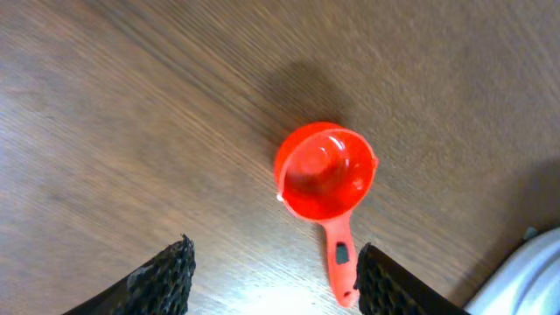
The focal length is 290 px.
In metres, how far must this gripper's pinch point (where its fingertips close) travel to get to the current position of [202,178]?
0.095

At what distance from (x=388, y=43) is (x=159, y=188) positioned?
17.1 cm

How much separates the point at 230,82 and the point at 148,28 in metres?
0.051

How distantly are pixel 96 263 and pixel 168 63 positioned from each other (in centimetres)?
12.7

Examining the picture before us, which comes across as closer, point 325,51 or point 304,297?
point 325,51

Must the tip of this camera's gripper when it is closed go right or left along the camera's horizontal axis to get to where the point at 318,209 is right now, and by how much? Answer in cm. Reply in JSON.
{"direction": "right", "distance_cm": 2.5}

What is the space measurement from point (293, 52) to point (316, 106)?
3.5cm

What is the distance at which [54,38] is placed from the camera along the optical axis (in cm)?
14.2

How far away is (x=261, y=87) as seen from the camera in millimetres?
171

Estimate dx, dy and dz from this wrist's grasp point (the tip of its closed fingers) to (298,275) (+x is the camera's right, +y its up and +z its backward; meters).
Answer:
(0.014, -0.051, -0.111)

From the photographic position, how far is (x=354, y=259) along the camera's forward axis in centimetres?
19.4

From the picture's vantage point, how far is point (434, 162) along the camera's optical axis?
0.213 metres

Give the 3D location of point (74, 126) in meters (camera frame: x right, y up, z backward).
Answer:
(-0.111, 0.017, -0.152)

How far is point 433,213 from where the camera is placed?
0.733 ft

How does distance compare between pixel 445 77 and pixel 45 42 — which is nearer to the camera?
pixel 45 42

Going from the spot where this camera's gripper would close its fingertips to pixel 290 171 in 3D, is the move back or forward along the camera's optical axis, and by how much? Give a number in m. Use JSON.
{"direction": "forward", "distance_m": 0.085}

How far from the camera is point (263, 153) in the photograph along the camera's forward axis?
7.10 inches

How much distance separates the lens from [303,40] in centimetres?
17.1

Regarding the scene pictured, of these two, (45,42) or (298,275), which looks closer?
(45,42)

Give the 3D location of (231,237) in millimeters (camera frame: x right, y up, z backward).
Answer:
(-33, -52, -187)

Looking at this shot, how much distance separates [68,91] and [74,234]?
0.269 ft

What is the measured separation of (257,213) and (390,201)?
10.0 centimetres

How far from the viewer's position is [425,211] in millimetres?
221

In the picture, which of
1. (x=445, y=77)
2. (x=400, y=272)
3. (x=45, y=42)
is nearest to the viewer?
(x=400, y=272)

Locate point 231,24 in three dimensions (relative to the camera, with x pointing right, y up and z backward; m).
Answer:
(-0.028, 0.075, -0.160)

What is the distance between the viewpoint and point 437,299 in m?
0.060

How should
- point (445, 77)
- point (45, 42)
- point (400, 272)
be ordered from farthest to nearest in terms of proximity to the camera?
point (445, 77), point (45, 42), point (400, 272)
